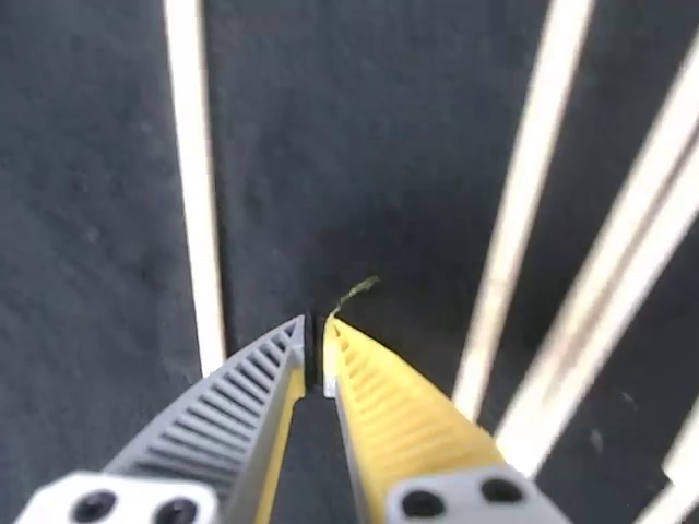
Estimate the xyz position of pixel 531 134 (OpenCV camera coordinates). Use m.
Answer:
(0.041, -0.025, 0.105)

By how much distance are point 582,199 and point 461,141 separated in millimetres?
30

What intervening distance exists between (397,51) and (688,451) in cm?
12.1

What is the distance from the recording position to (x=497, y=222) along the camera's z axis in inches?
4.41

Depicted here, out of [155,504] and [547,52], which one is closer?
[155,504]

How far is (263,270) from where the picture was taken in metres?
0.12

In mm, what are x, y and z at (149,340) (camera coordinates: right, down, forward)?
(-47, 21, 125)

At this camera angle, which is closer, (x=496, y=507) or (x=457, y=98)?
(x=496, y=507)

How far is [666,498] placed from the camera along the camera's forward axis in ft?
0.43

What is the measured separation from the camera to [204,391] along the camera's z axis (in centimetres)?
10.0

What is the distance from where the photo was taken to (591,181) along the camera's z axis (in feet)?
0.36

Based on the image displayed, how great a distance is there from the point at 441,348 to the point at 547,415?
33 mm

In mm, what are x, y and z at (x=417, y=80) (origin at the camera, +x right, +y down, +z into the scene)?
(17, -36, 103)

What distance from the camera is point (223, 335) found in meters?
0.13

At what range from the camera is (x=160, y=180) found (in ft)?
0.37

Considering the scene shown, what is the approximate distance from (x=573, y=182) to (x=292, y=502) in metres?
0.11

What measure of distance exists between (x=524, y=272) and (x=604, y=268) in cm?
1.7

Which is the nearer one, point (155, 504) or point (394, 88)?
point (155, 504)

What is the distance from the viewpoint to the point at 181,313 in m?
0.12

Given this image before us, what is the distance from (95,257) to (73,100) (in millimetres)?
35

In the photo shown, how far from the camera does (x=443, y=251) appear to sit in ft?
0.38
